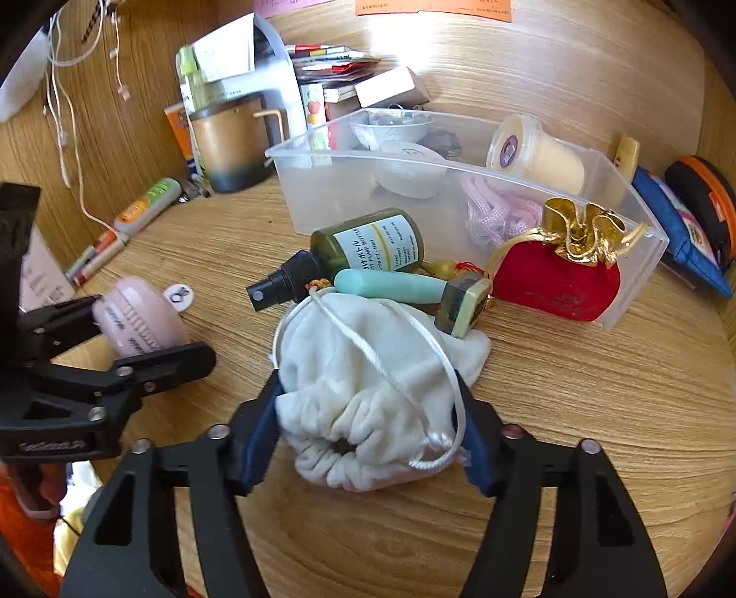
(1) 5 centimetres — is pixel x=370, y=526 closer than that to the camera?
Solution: No.
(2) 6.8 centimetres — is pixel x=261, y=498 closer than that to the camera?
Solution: No.
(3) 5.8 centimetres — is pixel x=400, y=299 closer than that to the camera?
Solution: No.
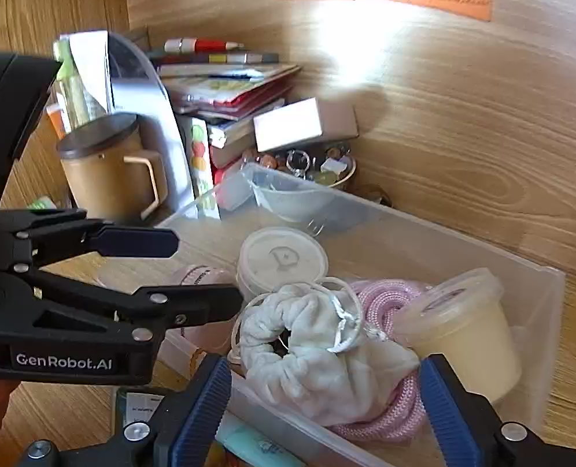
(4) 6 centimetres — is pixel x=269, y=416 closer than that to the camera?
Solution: No.
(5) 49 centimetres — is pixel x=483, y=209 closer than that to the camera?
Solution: Yes.
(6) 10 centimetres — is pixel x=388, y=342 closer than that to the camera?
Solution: No.
